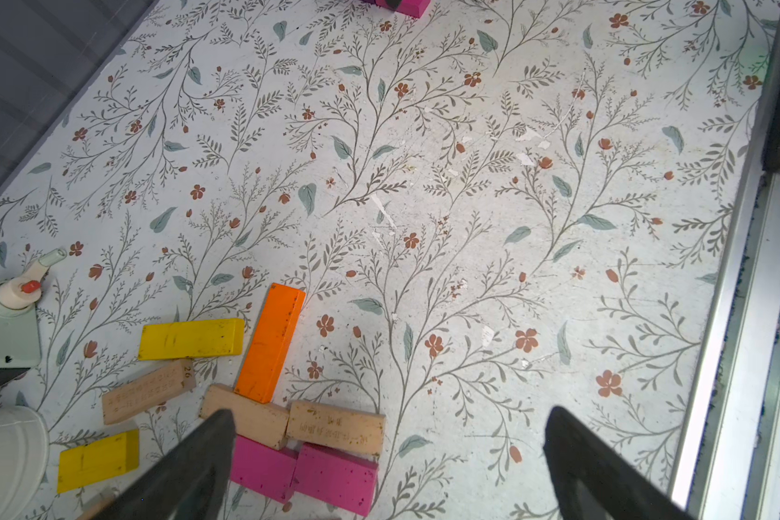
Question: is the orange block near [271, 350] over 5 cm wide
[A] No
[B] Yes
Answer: [A] No

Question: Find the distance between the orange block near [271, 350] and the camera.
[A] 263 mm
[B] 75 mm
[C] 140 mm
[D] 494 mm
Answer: [A] 263 mm

